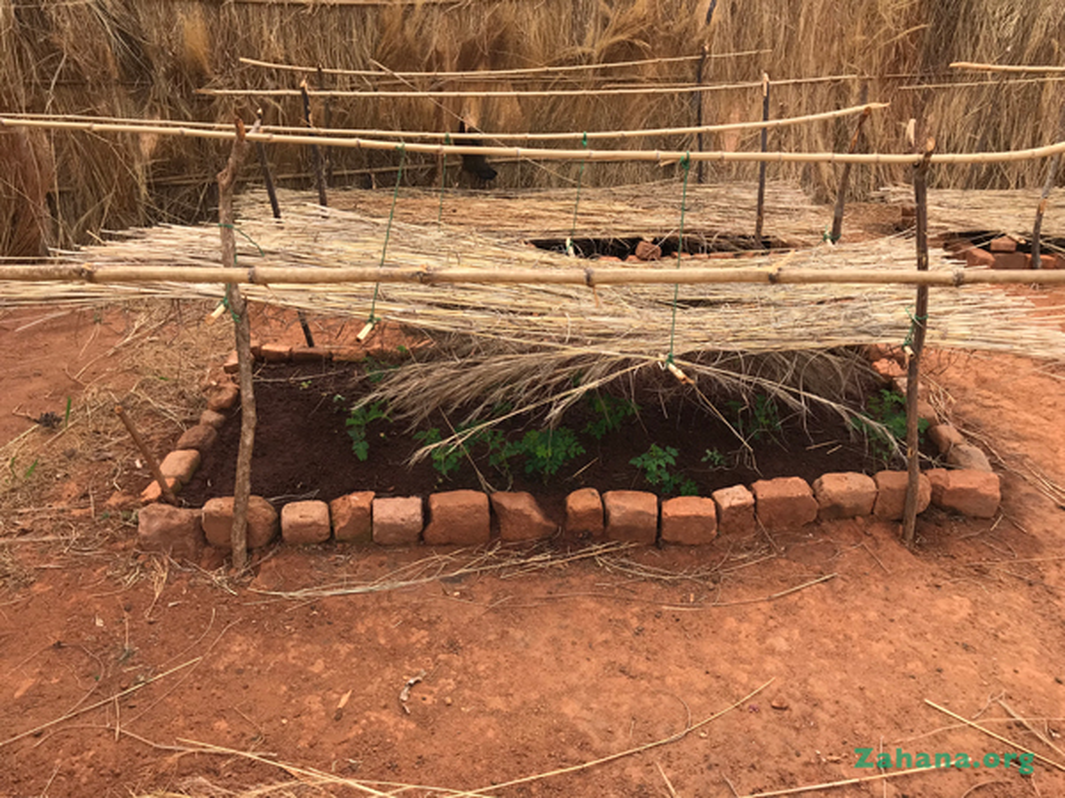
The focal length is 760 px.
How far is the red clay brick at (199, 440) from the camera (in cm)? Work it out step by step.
Endpoints: (178, 439), (217, 439)
Physical size ≈ 15.8 cm
Apparent size = 217 - 178 = 39 px
Distance = focal length * physical size / apparent size = 760 * 15.8 / 39 = 307.9 cm
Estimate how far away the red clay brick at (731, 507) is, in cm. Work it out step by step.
Endpoints: (735, 485), (735, 535)
Physical size ≈ 17.5 cm
Apparent size = 535 - 485 = 50 px
Distance = focal length * physical size / apparent size = 760 * 17.5 / 50 = 266.0 cm
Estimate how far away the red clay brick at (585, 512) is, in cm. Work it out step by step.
Endpoints: (583, 487), (583, 534)
Physical size ≈ 16.1 cm
Apparent size = 534 - 487 = 47 px
Distance = focal length * physical size / apparent size = 760 * 16.1 / 47 = 260.3 cm
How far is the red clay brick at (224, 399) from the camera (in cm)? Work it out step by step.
Endpoints: (208, 397), (239, 397)
Physical size ≈ 13.5 cm
Apparent size = 239 - 208 = 31 px
Distance = focal length * physical size / apparent size = 760 * 13.5 / 31 = 331.0 cm
